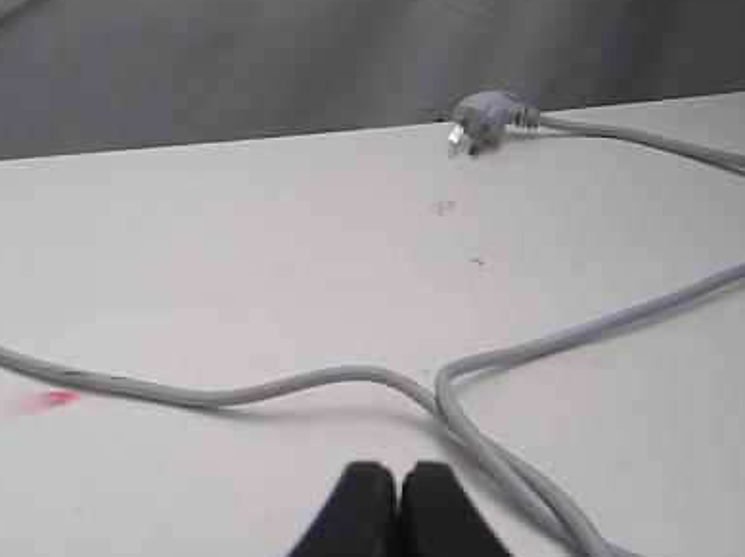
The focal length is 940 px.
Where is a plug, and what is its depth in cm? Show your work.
Pixel: (483, 115)
Edge pixels: (449, 136), (524, 102)
Size in the image = √((524 - 449)² + (136 - 102)²) = 82 px
True size ≈ 5.6 cm
Depth = focal length · true size / size in the image = 940 · 5.6 / 82 = 64.2 cm
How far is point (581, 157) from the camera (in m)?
0.61
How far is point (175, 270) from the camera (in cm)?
52.4
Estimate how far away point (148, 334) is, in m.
0.47
